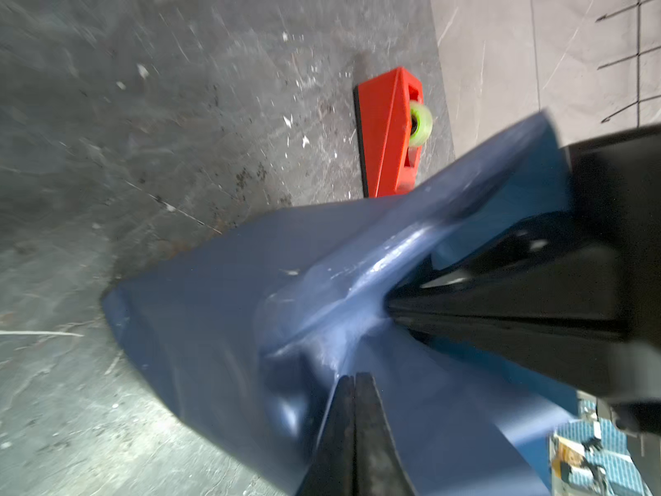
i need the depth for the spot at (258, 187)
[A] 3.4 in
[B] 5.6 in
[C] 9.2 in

C

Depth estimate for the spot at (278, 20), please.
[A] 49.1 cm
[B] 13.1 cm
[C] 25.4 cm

C

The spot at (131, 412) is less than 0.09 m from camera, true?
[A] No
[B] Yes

A

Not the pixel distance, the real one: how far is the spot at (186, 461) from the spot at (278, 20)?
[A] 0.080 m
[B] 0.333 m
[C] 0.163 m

B

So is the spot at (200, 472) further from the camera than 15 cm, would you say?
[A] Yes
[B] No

A

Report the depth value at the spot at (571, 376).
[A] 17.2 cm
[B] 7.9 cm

B

